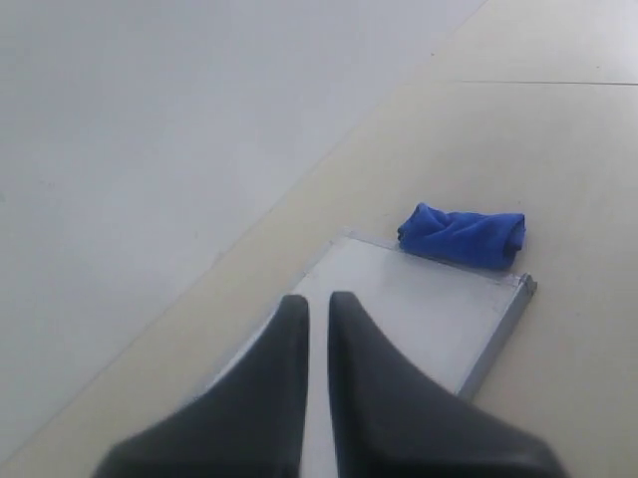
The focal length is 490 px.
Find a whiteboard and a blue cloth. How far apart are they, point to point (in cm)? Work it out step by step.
Whiteboard: at (418, 310), depth ~ 59.4 cm
Blue cloth: at (461, 235), depth ~ 61.7 cm
Offset in the image plane ~ 10.7 cm
Depth offset = 61.7 - 59.4 = 2.3 cm
Straight-line distance = sqrt(offset in the image plane**2 + depth offset**2) = sqrt(10.7**2 + 2.3**2) = 10.9 cm
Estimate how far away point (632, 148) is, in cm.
67.5
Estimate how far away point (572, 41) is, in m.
0.945
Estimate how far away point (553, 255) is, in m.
0.587
